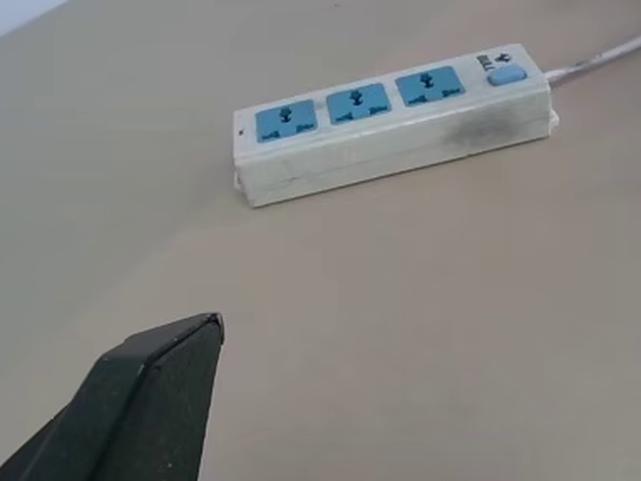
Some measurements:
Q: Is the spot at (282, 240) farther from the camera than the spot at (335, 394), or is it the other way around? Tell me briefly.
A: I'd go with the spot at (282, 240).
Q: Is the spot at (30, 290) farther from the camera than the spot at (541, 247), or is it the other way around? Tell me briefly.
A: I'd go with the spot at (30, 290).
Q: Is the spot at (496, 51) farther from the camera than the spot at (501, 247), or is it the other way around? Tell me briefly.
A: I'd go with the spot at (496, 51).
Q: what is distance of the spot at (397, 131) to the camera
(Unit: millimetres) Tell me briefly.
A: Looks like 362 mm.
Q: How far would I have to move to get from the spot at (30, 290) to the spot at (282, 240) in a straight line? (Unit: millimetres) Tell me briefly.
A: Close to 147 mm.
